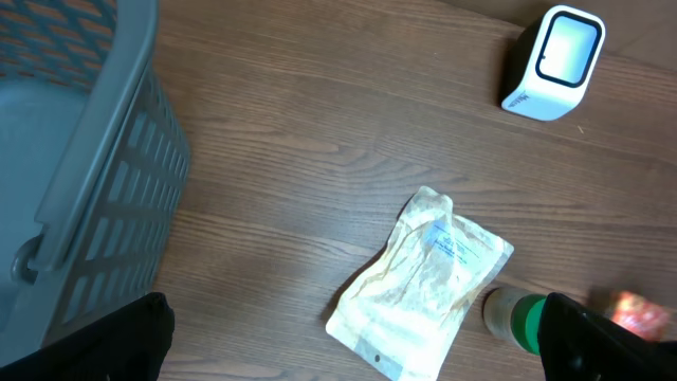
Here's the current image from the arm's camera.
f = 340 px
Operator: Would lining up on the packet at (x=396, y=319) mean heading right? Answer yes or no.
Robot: Yes.
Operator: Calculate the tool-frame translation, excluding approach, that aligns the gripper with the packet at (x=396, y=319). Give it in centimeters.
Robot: Right by 7 centimeters / down by 25 centimeters.
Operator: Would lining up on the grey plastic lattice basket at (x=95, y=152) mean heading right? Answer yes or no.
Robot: No.
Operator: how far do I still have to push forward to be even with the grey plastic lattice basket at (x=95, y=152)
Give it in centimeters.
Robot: Approximately 8 centimeters.
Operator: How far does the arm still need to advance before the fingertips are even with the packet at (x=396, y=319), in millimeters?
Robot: Approximately 232 millimeters.
